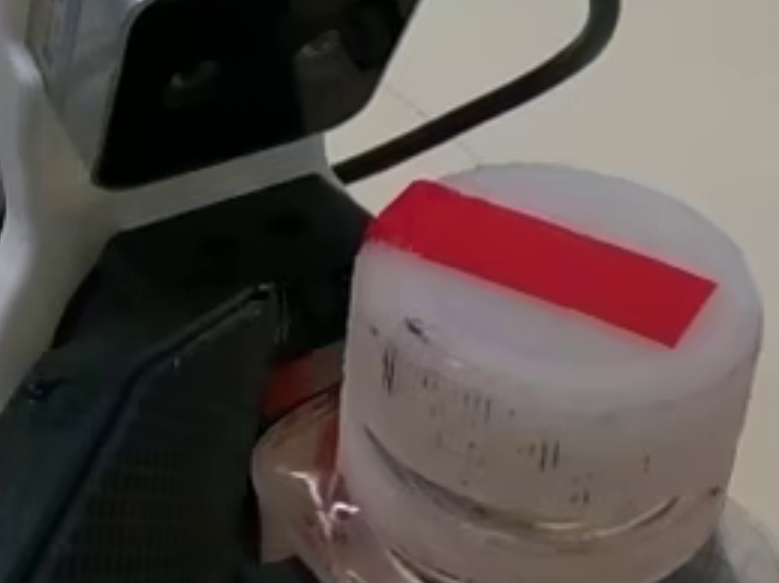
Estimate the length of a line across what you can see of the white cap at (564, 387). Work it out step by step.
Actual span ≈ 4.0 cm
Edges: (348, 351), (743, 417)
Span in pixels = √((743 − 348)² + (417 − 351)²) = 400 px
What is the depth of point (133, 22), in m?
0.126
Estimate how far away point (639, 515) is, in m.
0.114
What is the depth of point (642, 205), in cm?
13.1
